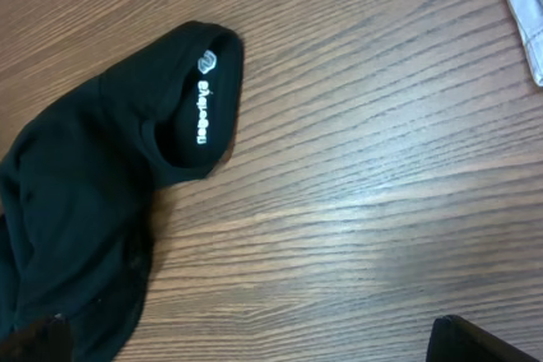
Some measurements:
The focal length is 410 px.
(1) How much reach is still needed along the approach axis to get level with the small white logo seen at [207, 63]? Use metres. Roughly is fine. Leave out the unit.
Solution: 0.27
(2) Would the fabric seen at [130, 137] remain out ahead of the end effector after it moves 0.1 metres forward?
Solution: yes
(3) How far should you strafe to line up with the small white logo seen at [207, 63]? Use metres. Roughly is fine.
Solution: left 0.04
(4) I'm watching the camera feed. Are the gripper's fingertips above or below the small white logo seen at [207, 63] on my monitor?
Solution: below
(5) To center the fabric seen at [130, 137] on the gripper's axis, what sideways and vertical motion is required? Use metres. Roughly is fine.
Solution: left 0.10 and down 0.04
